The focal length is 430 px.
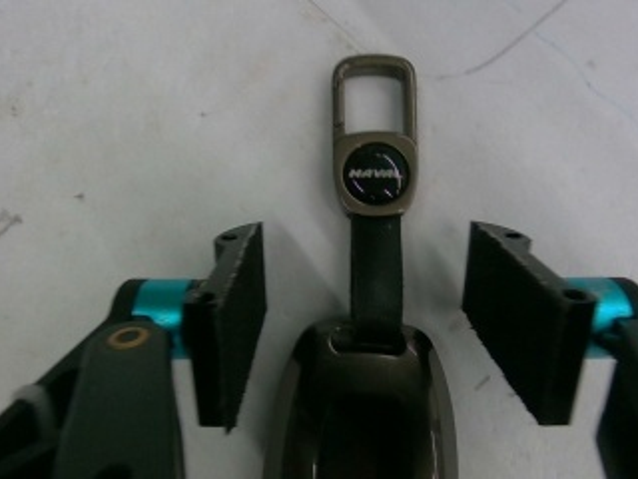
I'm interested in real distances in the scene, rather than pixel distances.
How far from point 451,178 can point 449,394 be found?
5.1cm

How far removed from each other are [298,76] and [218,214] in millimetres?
41

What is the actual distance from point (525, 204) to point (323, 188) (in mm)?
50

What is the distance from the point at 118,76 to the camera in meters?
0.113

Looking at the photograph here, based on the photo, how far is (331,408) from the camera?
88mm

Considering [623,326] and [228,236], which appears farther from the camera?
[228,236]

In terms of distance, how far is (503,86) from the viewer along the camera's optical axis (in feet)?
0.361

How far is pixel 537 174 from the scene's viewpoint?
0.351 ft

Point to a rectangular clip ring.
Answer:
[373, 200]

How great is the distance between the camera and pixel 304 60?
0.112 meters

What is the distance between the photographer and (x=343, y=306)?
104 mm

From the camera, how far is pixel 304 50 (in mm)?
113

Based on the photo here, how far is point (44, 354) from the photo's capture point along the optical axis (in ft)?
0.344

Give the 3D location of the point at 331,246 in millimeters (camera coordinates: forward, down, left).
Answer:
(106, 2, -3)

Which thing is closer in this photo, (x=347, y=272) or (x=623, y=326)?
(x=623, y=326)

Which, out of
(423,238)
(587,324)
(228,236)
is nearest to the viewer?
(587,324)

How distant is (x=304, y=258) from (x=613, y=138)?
3.26 inches

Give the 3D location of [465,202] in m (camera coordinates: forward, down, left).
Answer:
(0.107, -0.009, -0.036)
